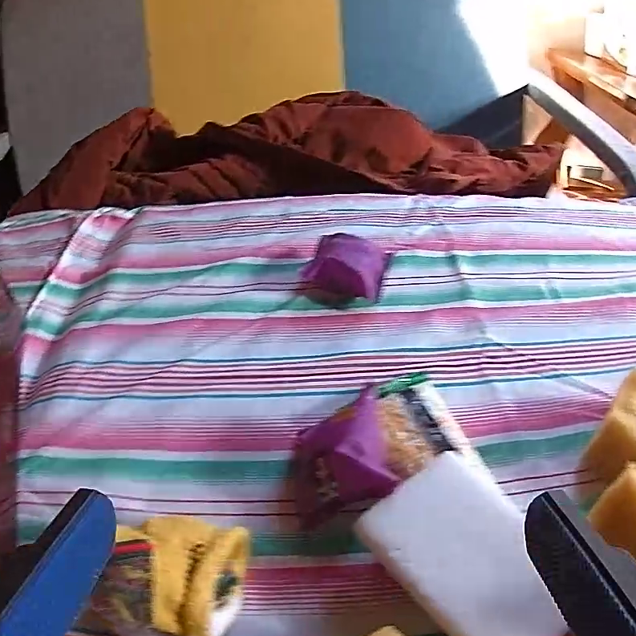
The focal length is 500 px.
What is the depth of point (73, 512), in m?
0.094
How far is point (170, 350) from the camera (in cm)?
32.1
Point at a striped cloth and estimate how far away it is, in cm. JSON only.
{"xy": [176, 356], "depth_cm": 31.6}
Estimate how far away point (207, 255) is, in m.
0.398
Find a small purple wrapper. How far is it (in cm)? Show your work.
Location: (346, 269)
Endpoints: (312, 259), (381, 282)
Apparent span = √((381 − 312)² + (282 − 259)²) = 73 px
True span ≈ 5.1 cm
Depth = focal length × true span ÷ apparent span = 500 × 5.1 ÷ 73 = 34.9 cm
